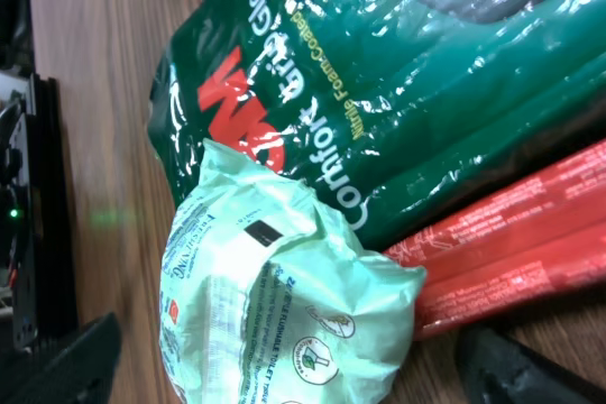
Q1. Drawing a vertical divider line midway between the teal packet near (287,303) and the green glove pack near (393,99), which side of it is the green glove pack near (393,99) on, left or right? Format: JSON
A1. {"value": "right"}

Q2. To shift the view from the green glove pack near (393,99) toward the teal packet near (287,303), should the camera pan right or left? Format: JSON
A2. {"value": "left"}

